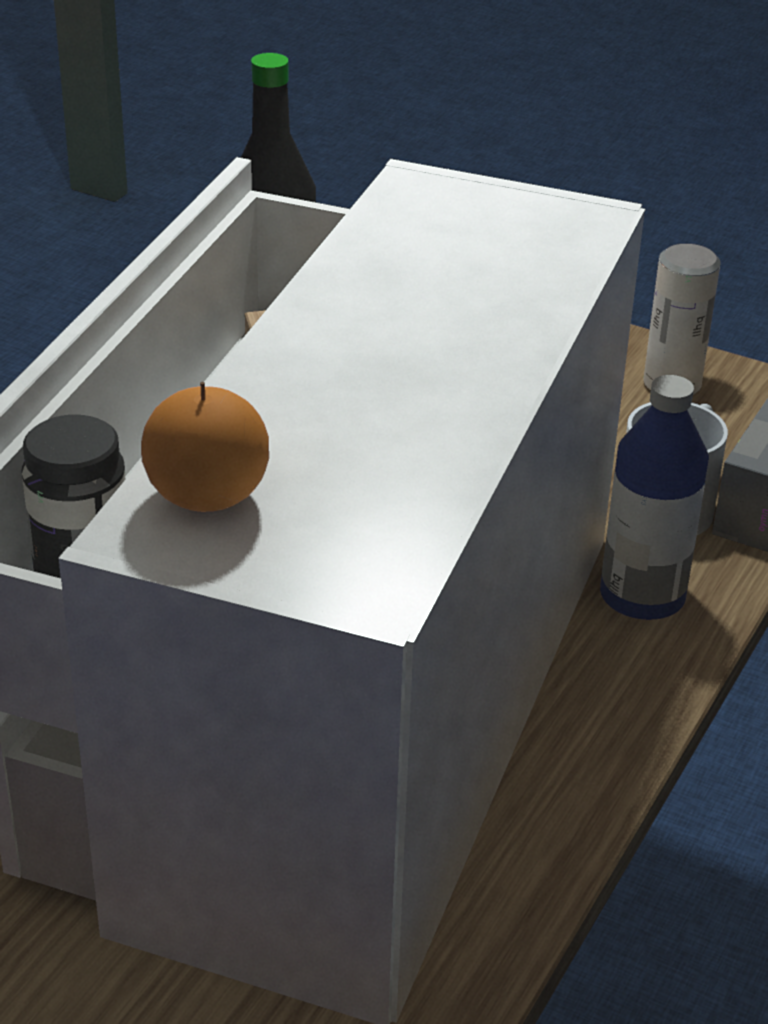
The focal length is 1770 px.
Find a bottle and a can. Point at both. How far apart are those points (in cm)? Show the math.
Bottle: pixel (655, 506), depth ≈ 129.2 cm
Can: pixel (682, 313), depth ≈ 154.8 cm
Offset in the image plane ≈ 18.1 cm
Depth offset = 154.8 − 129.2 = 25.6 cm
Straight-line distance = √(offset in the image plane² + depth offset²) = √(18.1² + 25.6²) = 31.4 cm
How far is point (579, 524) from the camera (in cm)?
129.2
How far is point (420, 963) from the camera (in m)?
1.083
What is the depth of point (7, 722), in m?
1.051
